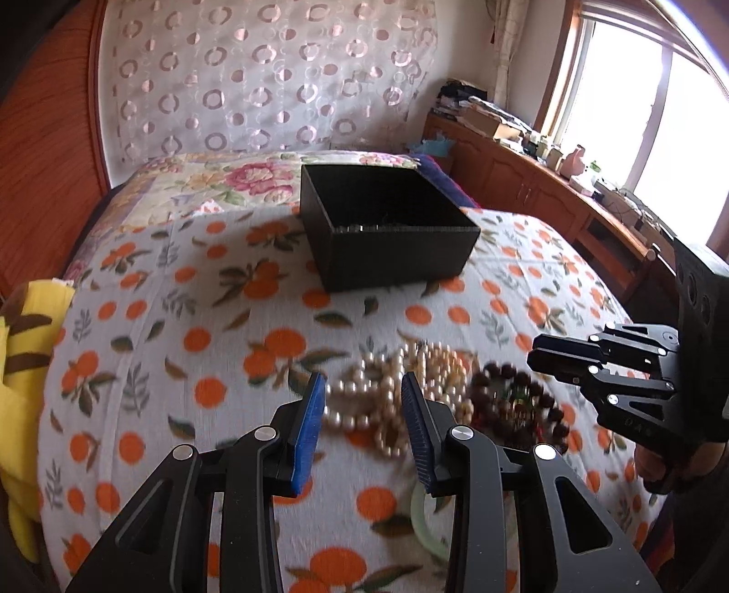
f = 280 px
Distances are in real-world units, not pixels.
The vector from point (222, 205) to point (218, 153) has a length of 54.6 cm.
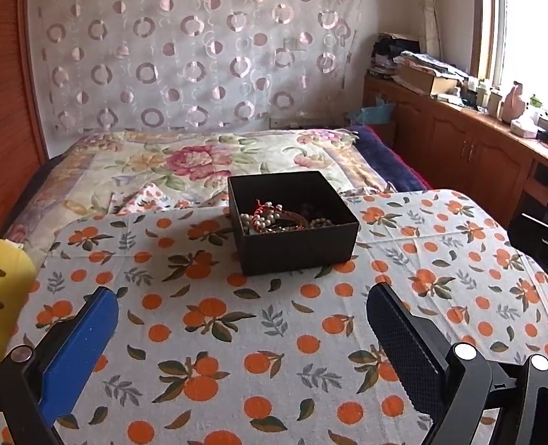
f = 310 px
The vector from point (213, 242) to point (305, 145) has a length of 107.4 cm.
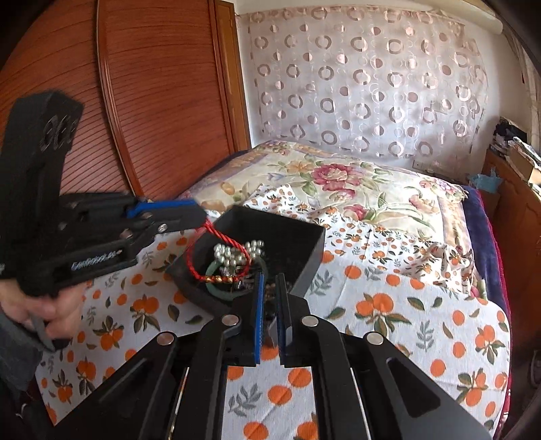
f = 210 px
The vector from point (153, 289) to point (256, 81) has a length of 221.3 cm.
